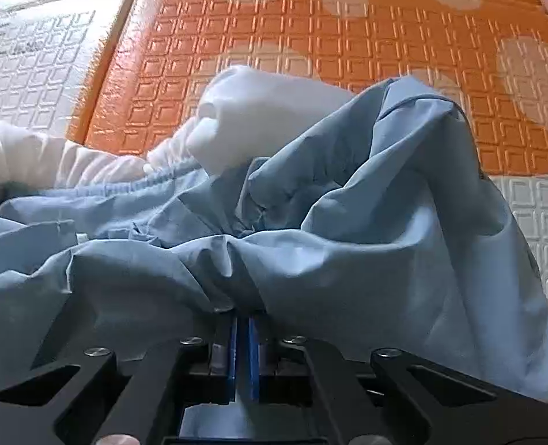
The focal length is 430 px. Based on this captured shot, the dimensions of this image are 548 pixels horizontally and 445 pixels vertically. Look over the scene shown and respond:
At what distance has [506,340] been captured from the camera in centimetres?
10.8

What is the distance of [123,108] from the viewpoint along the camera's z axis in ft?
0.747

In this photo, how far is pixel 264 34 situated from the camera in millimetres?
238

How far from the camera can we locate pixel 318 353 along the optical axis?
9.1cm

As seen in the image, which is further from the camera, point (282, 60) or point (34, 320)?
point (282, 60)

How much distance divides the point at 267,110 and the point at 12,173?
0.137 metres

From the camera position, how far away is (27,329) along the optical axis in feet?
0.407

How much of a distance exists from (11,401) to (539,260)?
0.708 feet

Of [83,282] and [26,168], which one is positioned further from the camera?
[26,168]

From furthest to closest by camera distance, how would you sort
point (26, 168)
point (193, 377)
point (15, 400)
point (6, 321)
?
point (26, 168), point (6, 321), point (193, 377), point (15, 400)

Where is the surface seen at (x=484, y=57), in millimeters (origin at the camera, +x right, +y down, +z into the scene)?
(128, -98, 223)

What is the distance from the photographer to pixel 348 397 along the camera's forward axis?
0.071 m

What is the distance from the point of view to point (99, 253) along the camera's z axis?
0.127 metres

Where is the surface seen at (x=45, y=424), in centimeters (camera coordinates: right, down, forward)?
(-3.5, 3.2, 5.5)

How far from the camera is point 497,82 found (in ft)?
0.709

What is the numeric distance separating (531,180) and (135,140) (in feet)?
0.693

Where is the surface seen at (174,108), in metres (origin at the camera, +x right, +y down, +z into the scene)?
(-0.054, -0.063, 0.224)

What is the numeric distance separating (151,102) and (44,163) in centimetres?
6.8

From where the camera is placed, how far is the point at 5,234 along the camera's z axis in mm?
142

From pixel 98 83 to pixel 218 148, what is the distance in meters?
0.126

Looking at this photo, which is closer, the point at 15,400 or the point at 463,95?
the point at 15,400

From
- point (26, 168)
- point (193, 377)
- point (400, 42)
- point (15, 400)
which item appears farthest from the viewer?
point (400, 42)

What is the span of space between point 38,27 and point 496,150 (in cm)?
32.2
